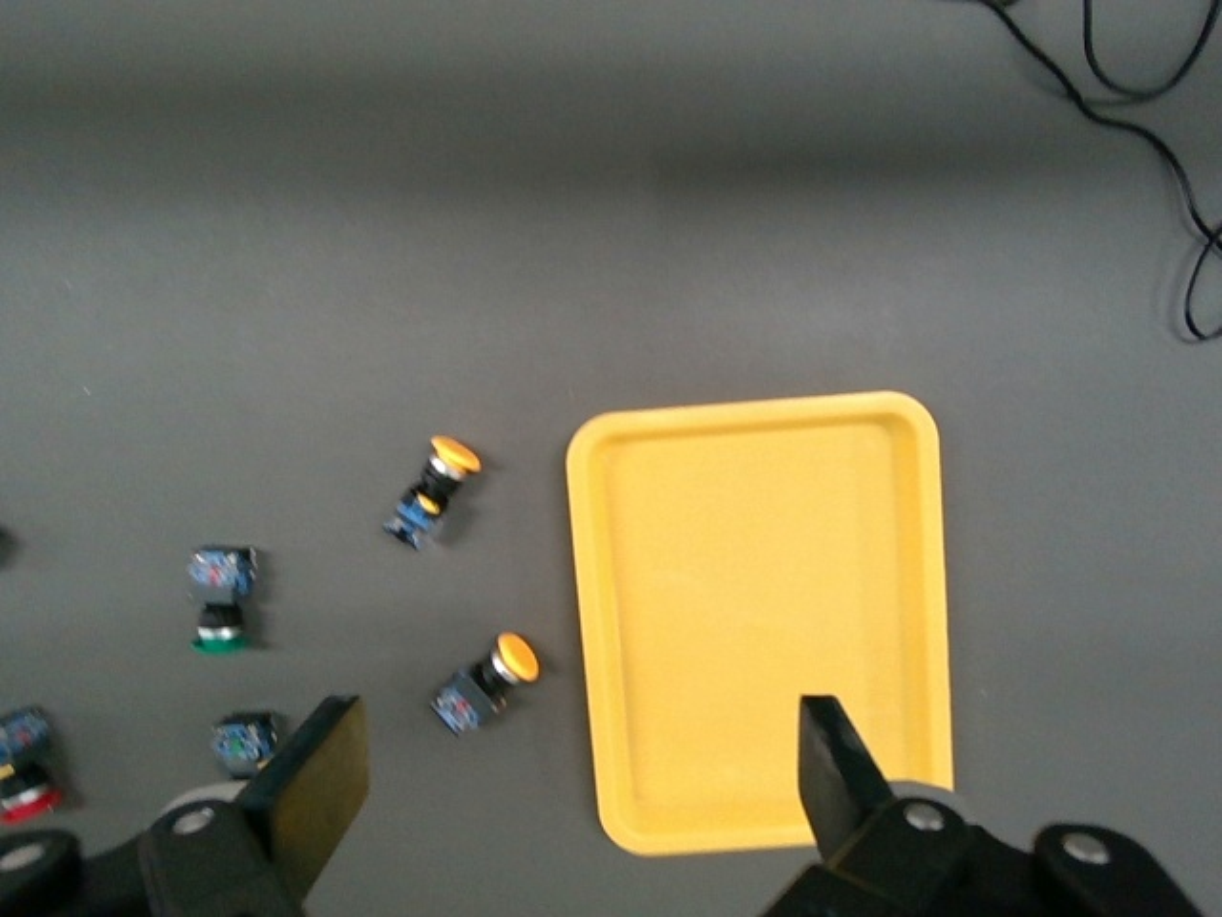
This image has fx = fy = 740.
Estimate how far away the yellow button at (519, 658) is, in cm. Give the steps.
True span ~ 4.1 cm
Edge pixels: (498, 637), (537, 676)
Span in the image = sqrt((537 - 498)**2 + (676 - 637)**2) = 55 px
Distance from the camera = focal length * true span / span in the image = 740 * 4.1 / 55 = 55.2 cm
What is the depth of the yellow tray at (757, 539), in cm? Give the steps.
True span ~ 33.3 cm
Edge pixels: (748, 404), (781, 846)
Span in the image = sqrt((781 - 748)**2 + (846 - 404)**2) = 443 px
Distance from the camera = focal length * true span / span in the image = 740 * 33.3 / 443 = 55.6 cm
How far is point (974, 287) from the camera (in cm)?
54.0
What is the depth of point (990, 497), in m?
0.552
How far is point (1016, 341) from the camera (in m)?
0.542
